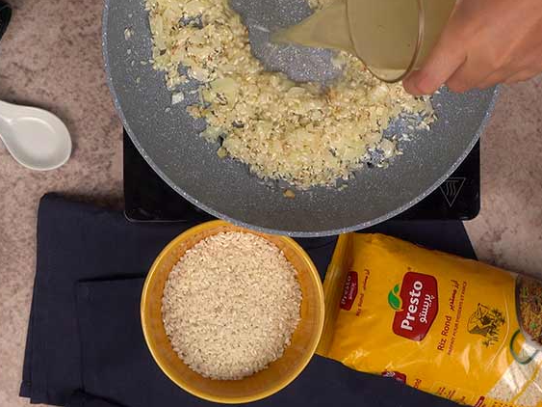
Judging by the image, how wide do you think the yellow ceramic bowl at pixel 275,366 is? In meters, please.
0.131

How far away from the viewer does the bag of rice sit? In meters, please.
0.670

